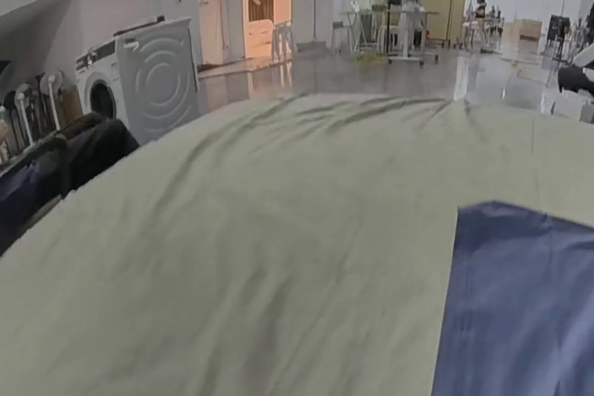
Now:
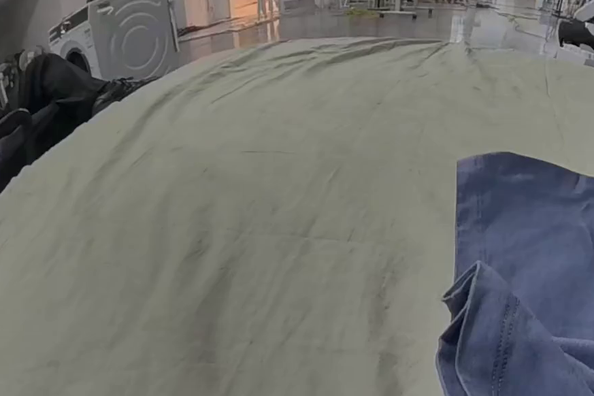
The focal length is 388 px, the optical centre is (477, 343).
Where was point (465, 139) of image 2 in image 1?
[463, 192]
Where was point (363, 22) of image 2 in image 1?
[372, 68]
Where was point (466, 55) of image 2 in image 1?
[465, 115]
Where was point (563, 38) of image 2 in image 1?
[562, 84]
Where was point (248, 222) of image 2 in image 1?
[293, 257]
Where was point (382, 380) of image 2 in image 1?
[395, 365]
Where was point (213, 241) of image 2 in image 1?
[266, 270]
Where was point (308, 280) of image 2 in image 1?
[343, 300]
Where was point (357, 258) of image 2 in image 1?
[378, 286]
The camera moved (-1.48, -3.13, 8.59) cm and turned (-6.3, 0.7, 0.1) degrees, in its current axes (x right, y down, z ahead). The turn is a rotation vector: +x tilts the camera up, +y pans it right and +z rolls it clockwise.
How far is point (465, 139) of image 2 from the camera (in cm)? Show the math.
Same point in image 1: (463, 192)
Lens distortion: too large to triangulate
Depth by eye ≈ 34.8 cm
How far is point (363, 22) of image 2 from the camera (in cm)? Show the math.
Same point in image 1: (372, 68)
Lens distortion: too large to triangulate
Depth by eye ≈ 342.4 cm
